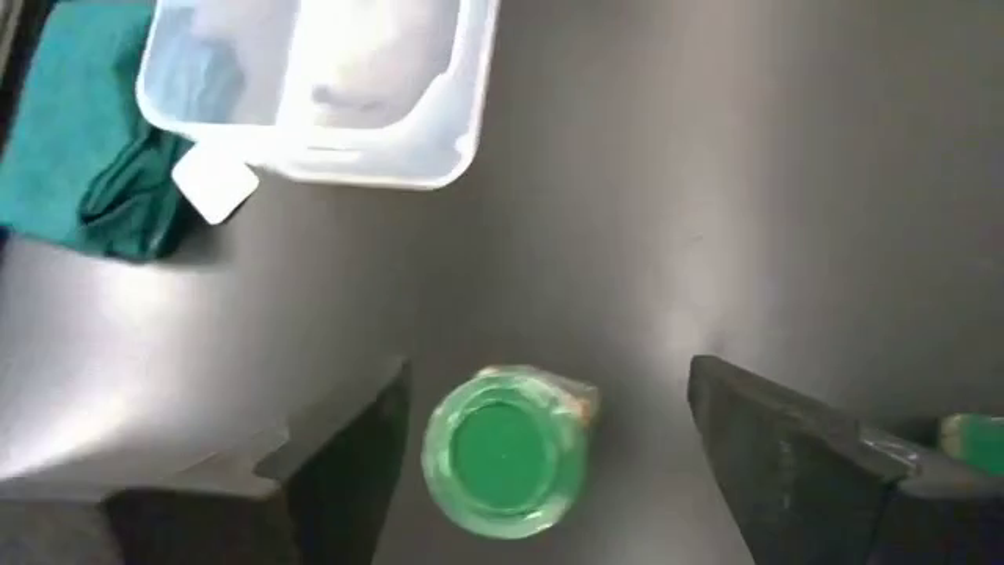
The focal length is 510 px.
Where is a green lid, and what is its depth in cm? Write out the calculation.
Position in the image: (504, 454)
Edge pixels: (424, 452), (584, 452)
Size in pixels = 584 - 424 = 160 px
Real size ~ 4.5 cm
Distance from the camera = focal length * real size / size in pixels = 510 * 4.5 / 160 = 14.3 cm
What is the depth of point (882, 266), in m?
0.223
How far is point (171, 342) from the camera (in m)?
0.295
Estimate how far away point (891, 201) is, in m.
0.227
